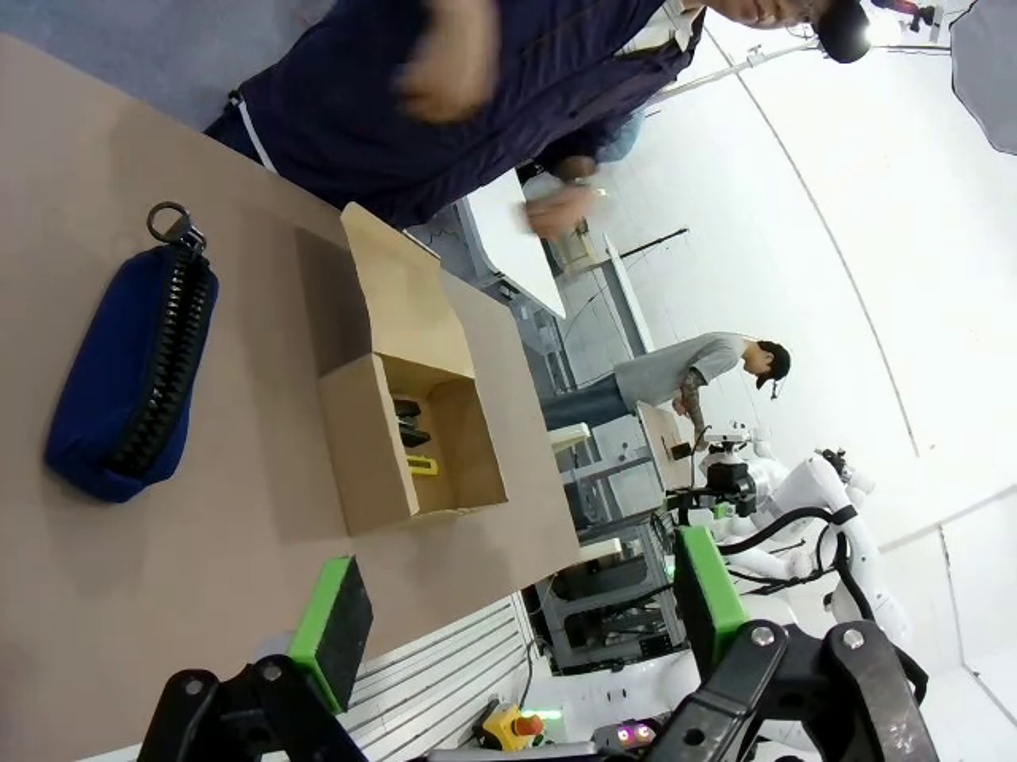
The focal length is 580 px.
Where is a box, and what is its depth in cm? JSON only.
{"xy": [386, 329], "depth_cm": 64.1}
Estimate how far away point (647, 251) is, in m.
4.185
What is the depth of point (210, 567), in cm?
41.7
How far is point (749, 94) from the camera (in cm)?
397.2
